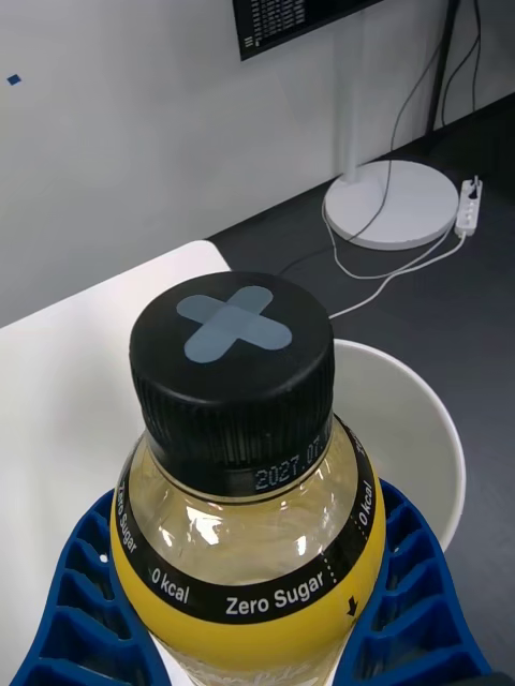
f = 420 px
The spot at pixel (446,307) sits 1.53m from the camera.
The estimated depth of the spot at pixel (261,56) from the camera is 1.46m.
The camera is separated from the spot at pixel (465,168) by 1.98m.
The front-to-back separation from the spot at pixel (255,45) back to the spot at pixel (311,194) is 0.92m.
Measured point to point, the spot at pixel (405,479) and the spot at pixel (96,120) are 1.44m apart.
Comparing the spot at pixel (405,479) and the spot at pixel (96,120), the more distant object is the spot at pixel (96,120).
